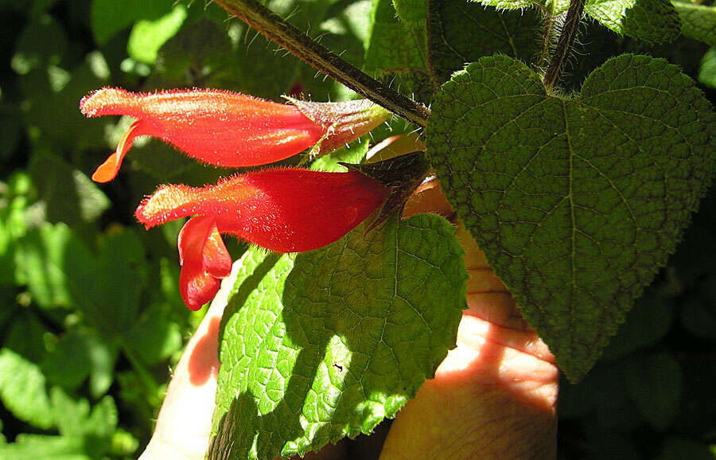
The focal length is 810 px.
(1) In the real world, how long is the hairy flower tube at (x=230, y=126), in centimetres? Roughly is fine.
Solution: 5 cm end to end.
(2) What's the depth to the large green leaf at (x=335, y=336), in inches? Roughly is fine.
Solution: It's roughly 5 in from the lens.
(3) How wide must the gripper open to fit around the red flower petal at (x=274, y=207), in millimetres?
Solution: Just about 13 mm.
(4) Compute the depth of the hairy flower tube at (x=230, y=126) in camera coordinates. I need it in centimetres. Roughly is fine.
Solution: Around 13 cm.
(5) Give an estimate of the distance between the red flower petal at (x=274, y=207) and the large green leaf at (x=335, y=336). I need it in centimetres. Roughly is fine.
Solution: They're about 2 cm apart.
